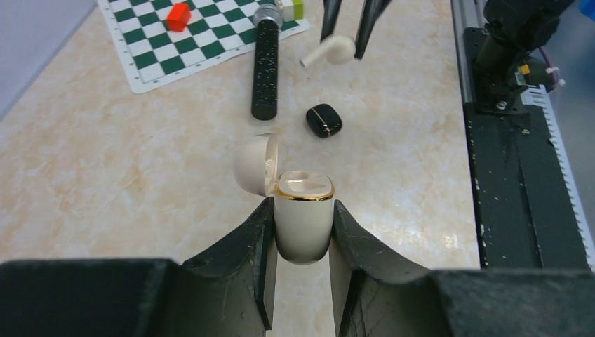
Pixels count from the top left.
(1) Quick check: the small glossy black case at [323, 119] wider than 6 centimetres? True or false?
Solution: false
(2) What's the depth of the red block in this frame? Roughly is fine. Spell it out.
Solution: fifty-five centimetres
